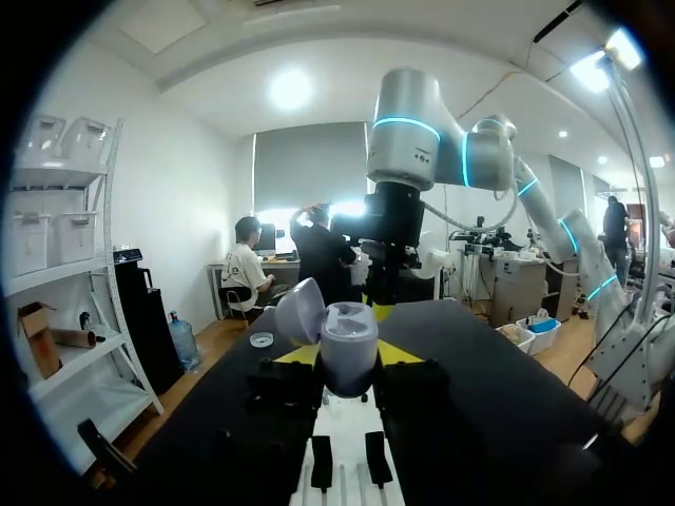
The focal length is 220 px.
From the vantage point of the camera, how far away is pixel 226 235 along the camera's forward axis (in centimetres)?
257.4

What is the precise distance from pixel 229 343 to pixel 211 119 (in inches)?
101.24

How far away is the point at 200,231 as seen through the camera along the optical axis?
2.068m

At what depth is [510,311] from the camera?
1.476m

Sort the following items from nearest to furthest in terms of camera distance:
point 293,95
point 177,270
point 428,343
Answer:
1. point 428,343
2. point 177,270
3. point 293,95

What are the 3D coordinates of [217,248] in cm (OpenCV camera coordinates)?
(-158.7, -12.0, 239.0)

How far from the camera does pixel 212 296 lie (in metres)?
2.217

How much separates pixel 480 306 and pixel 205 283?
3.031 m

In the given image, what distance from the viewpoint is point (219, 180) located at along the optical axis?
238.4 centimetres

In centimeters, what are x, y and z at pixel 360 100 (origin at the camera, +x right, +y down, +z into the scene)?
(14.6, -181.7, 209.6)

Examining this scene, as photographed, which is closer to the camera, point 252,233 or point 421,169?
point 421,169

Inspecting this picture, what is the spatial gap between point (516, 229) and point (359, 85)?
8.891 feet

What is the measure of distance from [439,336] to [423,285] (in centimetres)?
125.3

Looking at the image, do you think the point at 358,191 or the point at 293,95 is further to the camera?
the point at 358,191

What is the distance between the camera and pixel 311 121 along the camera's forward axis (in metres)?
2.558

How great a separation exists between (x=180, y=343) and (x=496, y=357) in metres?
1.894

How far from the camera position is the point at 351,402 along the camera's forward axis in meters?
0.289

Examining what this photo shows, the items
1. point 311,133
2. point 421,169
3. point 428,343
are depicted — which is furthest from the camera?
point 311,133

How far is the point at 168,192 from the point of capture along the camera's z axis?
1523mm

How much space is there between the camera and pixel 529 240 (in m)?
2.178

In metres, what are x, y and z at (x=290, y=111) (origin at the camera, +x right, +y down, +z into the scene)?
(-0.694, -1.792, 2.217)

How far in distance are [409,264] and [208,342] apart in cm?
219.6

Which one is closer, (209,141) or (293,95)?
(293,95)
